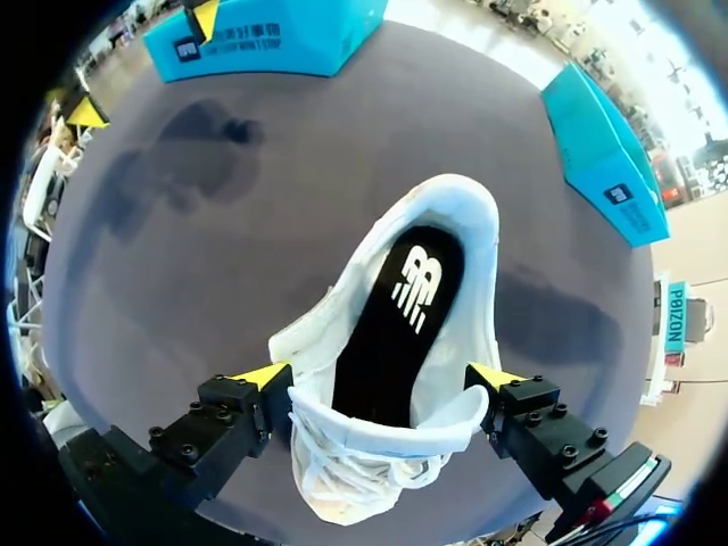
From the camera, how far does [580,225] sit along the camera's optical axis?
0.969ft

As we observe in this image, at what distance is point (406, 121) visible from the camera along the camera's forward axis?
0.247m

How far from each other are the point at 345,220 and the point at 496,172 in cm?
20.8

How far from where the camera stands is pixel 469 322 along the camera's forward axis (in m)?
0.147

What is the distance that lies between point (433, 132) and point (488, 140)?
0.290 feet

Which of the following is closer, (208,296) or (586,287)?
(208,296)

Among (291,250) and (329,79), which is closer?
(291,250)

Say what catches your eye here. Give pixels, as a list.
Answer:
- tongue [379,430]

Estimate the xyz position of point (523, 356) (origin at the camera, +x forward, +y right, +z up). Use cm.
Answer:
(24.0, 17.2, -9.2)

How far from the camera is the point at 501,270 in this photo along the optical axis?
245mm

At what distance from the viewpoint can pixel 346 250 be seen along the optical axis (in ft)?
0.701

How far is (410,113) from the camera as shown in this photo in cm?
25.0

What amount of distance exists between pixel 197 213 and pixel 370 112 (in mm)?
228

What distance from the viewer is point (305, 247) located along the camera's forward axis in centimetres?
20.7

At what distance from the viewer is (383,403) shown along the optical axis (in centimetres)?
16.2

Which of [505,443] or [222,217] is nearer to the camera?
[505,443]

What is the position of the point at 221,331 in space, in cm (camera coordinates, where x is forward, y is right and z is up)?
(18.2, -14.6, -4.8)

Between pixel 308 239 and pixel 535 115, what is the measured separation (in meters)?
0.486
